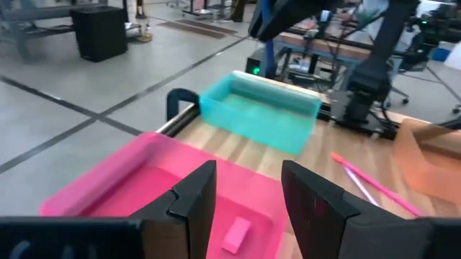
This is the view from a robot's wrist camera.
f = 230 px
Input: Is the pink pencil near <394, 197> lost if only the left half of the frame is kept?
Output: Yes.
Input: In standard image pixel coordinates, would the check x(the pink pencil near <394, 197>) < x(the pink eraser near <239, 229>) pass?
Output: No.
